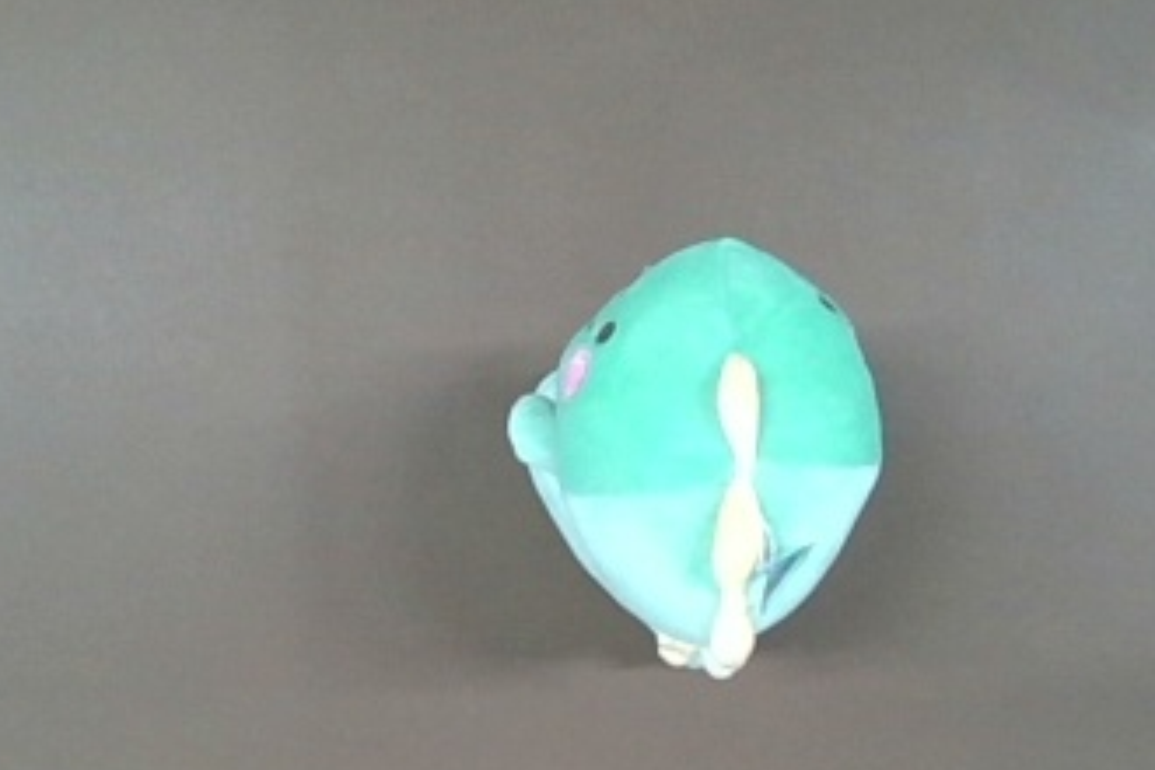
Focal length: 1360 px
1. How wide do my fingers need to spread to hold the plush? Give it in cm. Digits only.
11.8
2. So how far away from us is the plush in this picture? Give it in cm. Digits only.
40.8
